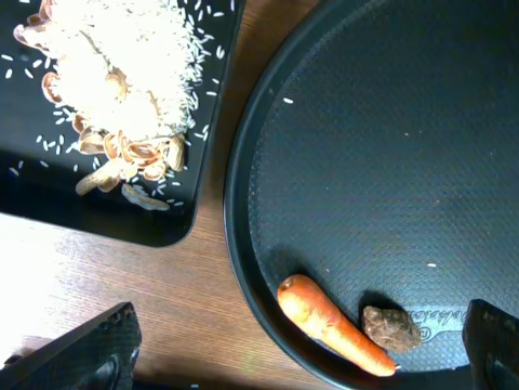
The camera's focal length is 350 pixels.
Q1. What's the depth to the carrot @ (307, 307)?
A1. About 25.7 cm.

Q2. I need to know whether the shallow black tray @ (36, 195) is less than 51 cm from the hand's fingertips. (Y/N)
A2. Y.

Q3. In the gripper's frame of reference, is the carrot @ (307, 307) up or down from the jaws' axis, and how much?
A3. Down by 11.4 cm.

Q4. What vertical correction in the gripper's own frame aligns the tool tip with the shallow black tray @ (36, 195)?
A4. Down by 3.4 cm.

